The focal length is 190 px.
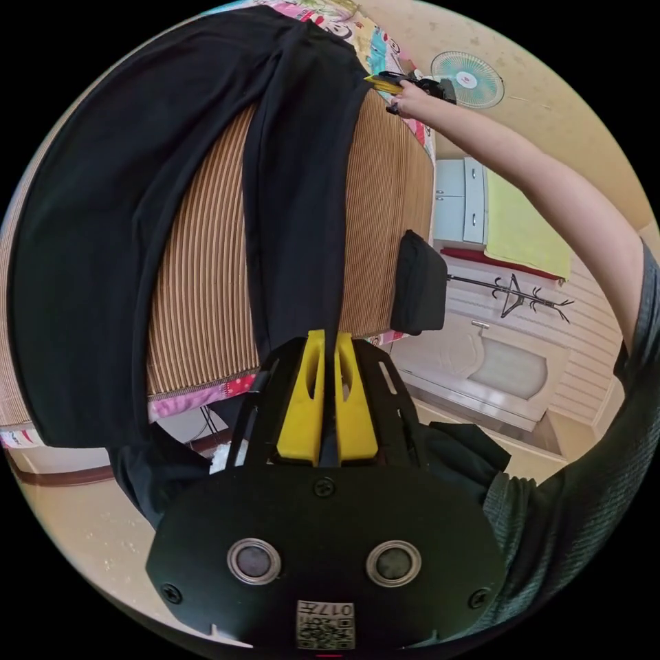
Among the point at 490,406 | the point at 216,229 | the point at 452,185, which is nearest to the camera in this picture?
the point at 216,229

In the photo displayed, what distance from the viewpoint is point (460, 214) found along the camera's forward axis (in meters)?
1.149

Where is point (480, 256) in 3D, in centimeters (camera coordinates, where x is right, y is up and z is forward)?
(124.6, 69.1, 128.8)

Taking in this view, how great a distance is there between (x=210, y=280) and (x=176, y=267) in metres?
0.047

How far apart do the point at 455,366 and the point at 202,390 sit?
6.937 ft

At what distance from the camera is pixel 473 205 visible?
105.4cm

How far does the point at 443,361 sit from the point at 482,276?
946 mm

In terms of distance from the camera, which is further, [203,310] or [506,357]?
[506,357]

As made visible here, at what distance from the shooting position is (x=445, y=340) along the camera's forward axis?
1.799 metres

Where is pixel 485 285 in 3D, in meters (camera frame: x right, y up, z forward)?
(1.326, 0.453, 1.362)

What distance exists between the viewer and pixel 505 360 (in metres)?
1.377

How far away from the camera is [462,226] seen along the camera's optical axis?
117.8cm

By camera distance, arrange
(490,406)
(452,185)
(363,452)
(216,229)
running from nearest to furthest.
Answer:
1. (363,452)
2. (216,229)
3. (452,185)
4. (490,406)

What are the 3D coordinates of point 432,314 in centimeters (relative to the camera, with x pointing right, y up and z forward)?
(30.7, 7.1, 55.5)

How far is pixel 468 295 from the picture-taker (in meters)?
1.531

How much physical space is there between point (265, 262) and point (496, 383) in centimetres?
216.2

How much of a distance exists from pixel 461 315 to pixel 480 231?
80.8 cm

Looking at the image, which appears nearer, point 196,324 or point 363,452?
point 363,452

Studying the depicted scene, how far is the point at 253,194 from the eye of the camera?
0.184m

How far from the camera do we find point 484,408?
1.583 m

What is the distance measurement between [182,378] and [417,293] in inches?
21.28

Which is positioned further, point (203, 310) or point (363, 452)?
point (203, 310)

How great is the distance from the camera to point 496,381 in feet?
4.841
